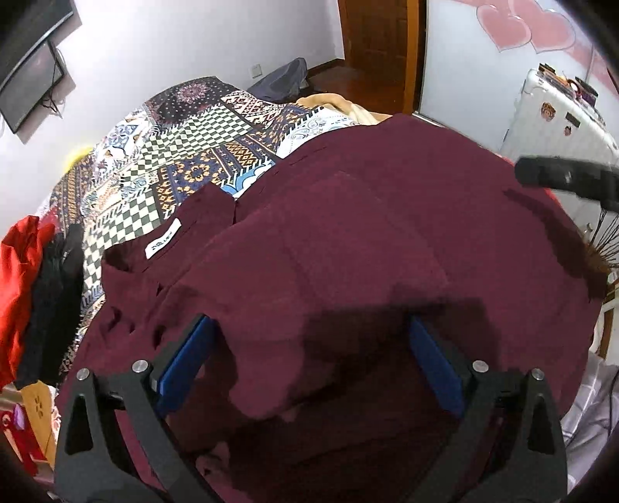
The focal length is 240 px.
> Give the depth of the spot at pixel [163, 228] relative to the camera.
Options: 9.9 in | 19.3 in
9.9 in
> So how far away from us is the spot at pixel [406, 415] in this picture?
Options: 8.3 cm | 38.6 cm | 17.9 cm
8.3 cm
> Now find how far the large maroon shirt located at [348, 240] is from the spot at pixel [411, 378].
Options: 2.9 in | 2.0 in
2.9 in
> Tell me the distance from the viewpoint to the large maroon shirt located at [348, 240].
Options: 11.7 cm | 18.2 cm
11.7 cm
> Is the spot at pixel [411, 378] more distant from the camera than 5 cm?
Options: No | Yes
Yes
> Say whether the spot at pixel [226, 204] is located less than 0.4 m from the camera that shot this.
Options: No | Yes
Yes
